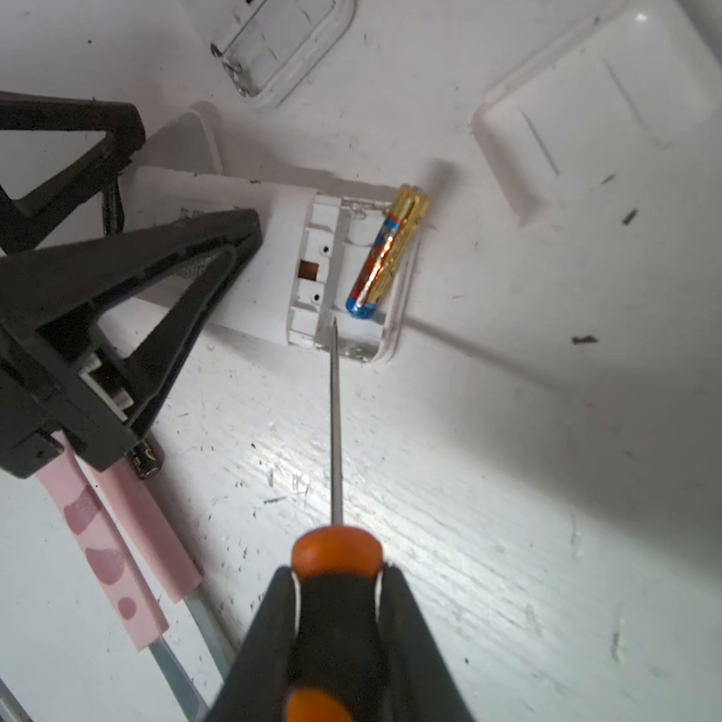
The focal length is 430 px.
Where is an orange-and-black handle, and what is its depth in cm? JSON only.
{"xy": [338, 665], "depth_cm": 6.8}
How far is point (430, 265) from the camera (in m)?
0.143
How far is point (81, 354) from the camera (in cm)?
10.7
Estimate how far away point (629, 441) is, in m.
0.121
